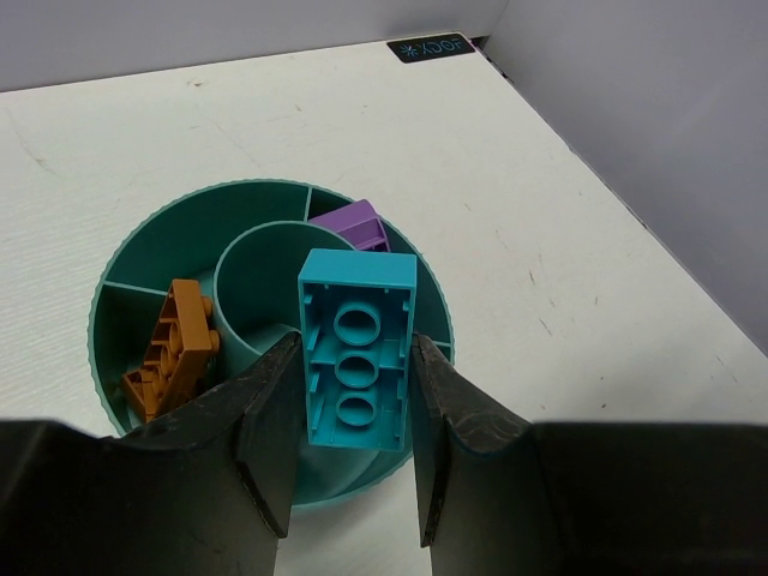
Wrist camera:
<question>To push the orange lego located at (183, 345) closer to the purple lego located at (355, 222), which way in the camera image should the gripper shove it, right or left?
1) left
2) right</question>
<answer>2</answer>
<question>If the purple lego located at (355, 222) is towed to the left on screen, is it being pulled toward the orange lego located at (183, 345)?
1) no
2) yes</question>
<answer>2</answer>
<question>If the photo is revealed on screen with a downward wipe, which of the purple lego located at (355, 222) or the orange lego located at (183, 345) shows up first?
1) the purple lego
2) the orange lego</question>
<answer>1</answer>
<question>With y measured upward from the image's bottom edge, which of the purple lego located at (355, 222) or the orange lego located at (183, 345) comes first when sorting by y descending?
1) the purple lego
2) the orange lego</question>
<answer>1</answer>
